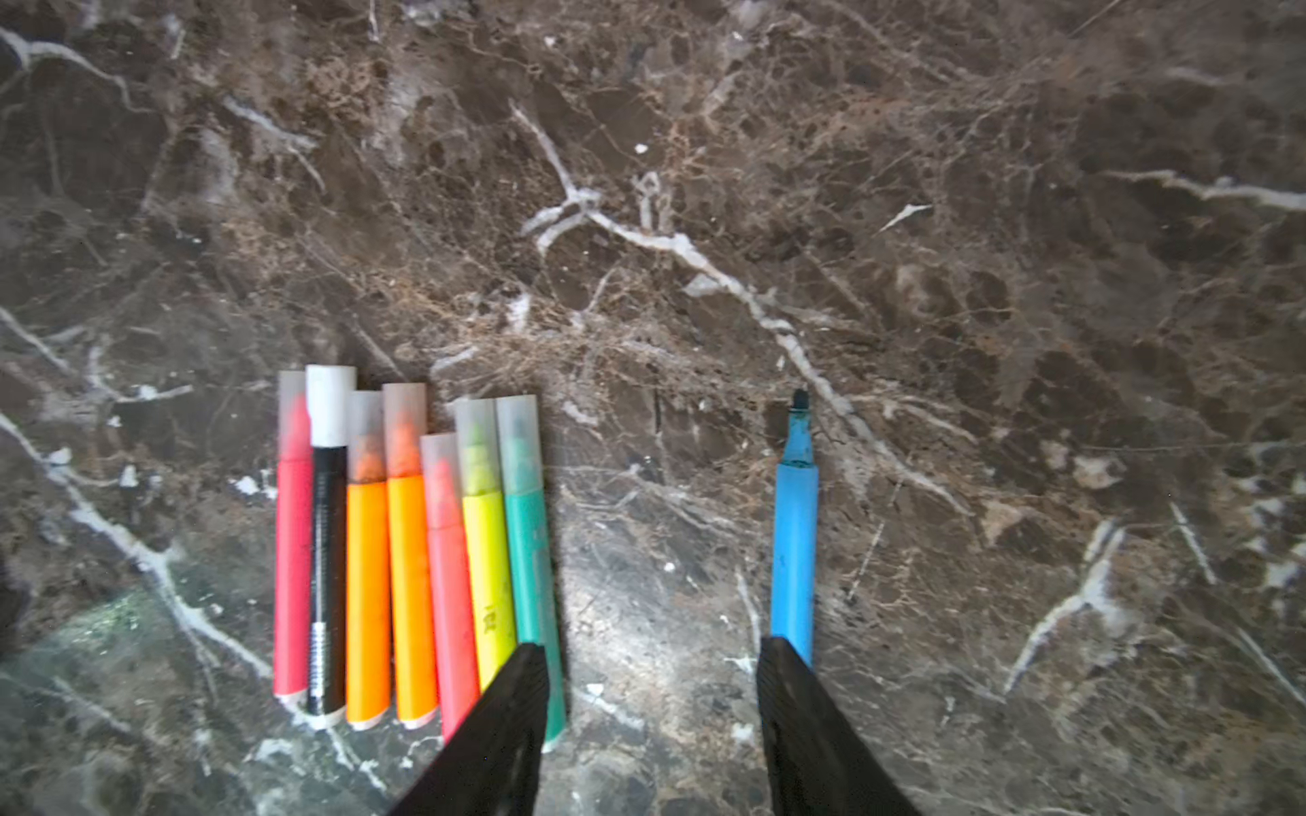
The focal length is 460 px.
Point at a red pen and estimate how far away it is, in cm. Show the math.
Pixel: (292, 449)
Opposite edges: (290, 701), (296, 370)
Span in the image = sqrt((296 - 290)^2 + (701 - 370)^2) = 331 px
Actual span ≈ 13.3 cm
Depth = focal length * actual span / span in the image = 460 * 13.3 / 331 = 18.5 cm
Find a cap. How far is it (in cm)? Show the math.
Pixel: (328, 389)
Opposite edges: (330, 365), (330, 447)
Span in the image = 447 - 365 = 82 px
Actual span ≈ 3.2 cm
Depth = focal length * actual span / span in the image = 460 * 3.2 / 82 = 18.0 cm
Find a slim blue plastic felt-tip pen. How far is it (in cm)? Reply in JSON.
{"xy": [796, 474], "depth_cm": 16.4}
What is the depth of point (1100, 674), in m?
0.167
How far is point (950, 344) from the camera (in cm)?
16.9
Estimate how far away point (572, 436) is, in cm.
18.8
